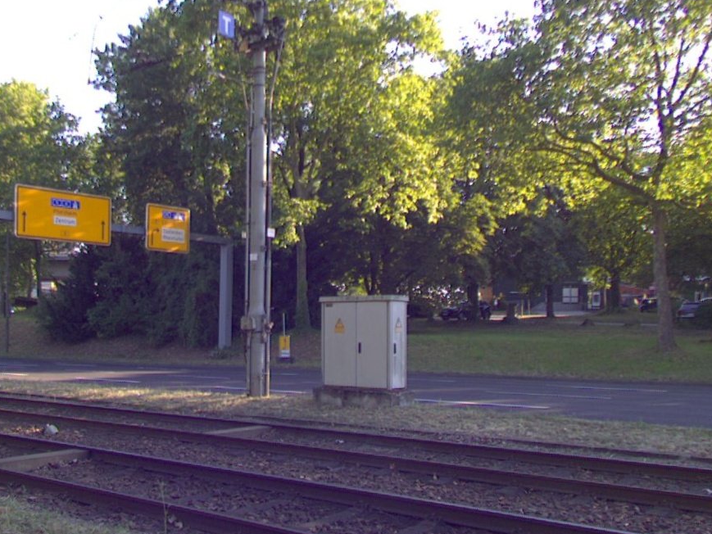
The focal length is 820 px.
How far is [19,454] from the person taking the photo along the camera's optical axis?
947 cm

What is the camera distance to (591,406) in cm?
1728

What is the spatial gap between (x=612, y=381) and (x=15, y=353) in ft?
125

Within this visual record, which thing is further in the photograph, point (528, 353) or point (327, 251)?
point (327, 251)

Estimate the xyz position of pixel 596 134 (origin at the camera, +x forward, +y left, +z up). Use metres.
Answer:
(31.28, -8.50, 4.59)

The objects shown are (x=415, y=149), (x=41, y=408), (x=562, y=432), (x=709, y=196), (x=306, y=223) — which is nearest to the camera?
(x=562, y=432)

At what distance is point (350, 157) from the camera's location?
3945 cm

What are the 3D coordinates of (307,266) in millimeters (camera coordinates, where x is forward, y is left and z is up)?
(44003, 2668, 8)

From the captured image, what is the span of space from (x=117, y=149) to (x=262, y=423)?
38402mm

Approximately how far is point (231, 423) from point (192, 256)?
32771 mm

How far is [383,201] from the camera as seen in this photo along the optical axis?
4334 cm

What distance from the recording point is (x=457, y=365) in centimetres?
3236

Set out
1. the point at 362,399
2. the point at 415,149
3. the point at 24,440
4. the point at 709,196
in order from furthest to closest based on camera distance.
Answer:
the point at 415,149, the point at 709,196, the point at 362,399, the point at 24,440

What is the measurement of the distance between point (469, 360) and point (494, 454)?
2315cm

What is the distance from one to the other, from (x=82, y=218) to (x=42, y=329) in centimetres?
1938

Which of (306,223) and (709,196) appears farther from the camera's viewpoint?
(306,223)

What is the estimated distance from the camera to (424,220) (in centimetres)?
4445

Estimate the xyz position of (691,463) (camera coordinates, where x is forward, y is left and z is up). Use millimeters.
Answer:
(9361, -3595, -2099)

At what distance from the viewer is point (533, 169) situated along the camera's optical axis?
109 ft

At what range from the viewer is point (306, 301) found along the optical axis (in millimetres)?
40343

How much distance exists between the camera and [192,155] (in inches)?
1649

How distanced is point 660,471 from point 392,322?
502 centimetres

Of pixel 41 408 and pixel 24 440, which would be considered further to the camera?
pixel 41 408
